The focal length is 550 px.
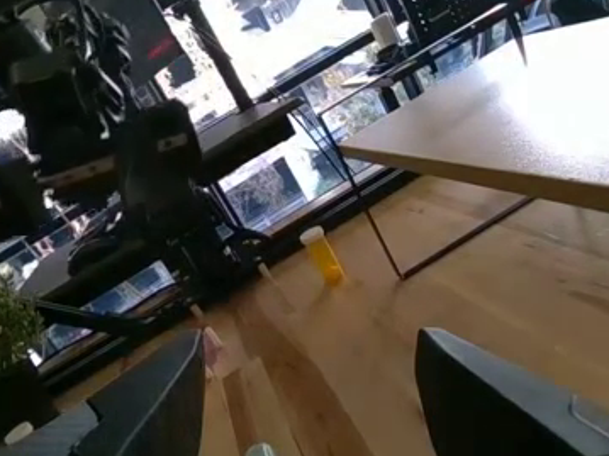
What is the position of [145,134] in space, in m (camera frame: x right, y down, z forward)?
(-0.128, -0.074, 0.437)

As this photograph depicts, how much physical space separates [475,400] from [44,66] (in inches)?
17.01

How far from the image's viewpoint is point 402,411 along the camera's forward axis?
37.2 cm

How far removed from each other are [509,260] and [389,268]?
130 mm

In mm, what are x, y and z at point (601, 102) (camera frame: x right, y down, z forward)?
(144, -61, 281)

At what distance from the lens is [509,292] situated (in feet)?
1.441

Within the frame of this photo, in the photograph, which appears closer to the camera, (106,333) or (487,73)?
(487,73)

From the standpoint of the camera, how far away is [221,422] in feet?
1.520

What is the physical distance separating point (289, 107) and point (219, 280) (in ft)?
1.711

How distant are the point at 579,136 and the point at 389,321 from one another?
26.4 centimetres

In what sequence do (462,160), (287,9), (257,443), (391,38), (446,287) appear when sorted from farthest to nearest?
(287,9) > (391,38) > (446,287) > (257,443) > (462,160)

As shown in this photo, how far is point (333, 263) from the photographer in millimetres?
616

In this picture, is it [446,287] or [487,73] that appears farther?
[446,287]

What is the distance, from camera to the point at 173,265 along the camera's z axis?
0.777 metres

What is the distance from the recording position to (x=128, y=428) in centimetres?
6.4

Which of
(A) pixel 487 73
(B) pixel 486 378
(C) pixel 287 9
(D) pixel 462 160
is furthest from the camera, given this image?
(C) pixel 287 9

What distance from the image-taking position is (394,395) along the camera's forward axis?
15.40 inches

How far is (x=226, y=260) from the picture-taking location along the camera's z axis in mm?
755

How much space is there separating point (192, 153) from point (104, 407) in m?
0.409

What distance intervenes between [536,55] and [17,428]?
0.663 m

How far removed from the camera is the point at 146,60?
3.864ft

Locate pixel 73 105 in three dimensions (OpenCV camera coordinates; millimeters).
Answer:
(-179, -94, 418)

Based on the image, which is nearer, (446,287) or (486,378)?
(486,378)
